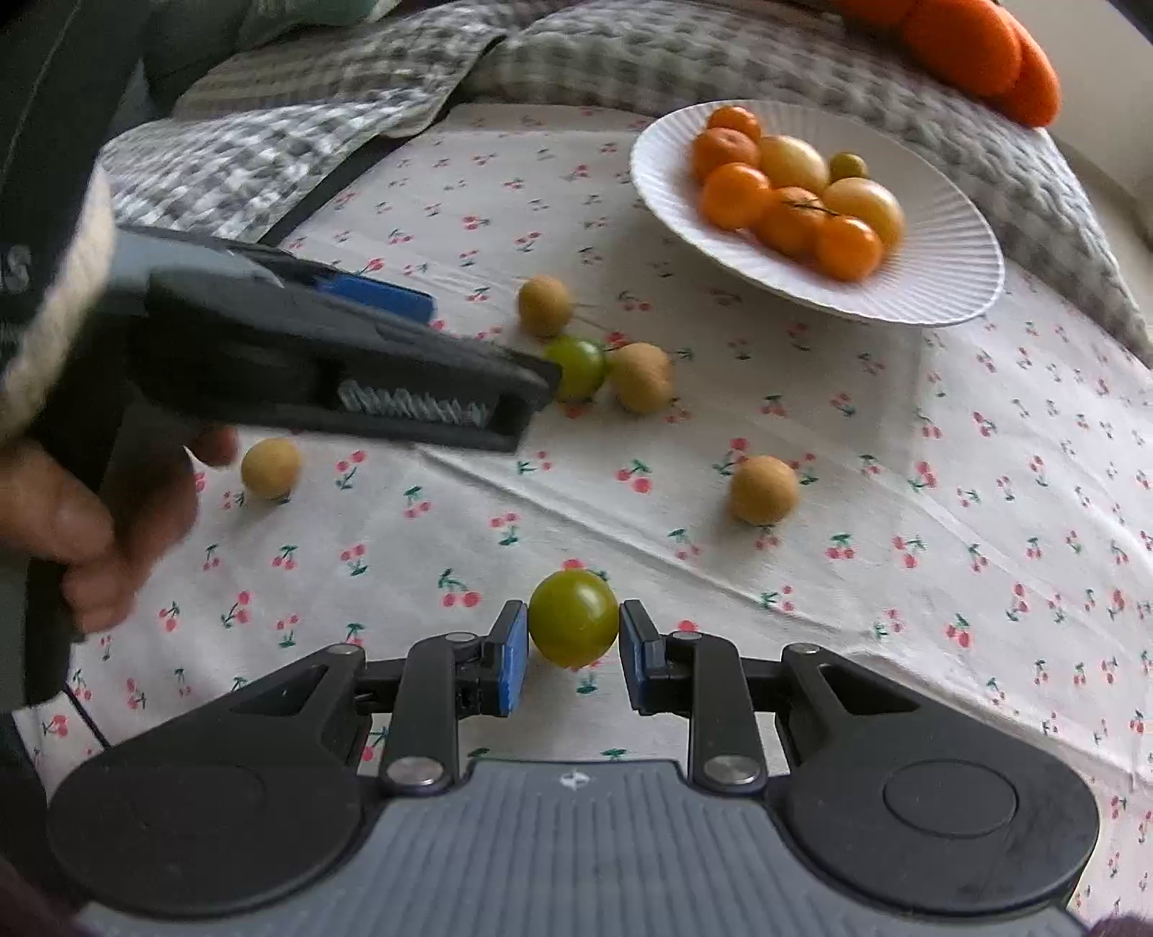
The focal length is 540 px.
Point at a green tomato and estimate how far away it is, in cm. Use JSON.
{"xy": [574, 625], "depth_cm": 13.3}
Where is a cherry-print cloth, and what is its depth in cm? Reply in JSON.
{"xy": [966, 545], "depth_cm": 18.5}
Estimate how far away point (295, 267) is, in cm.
14.6
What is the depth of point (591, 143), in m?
0.310
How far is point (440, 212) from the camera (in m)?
0.292
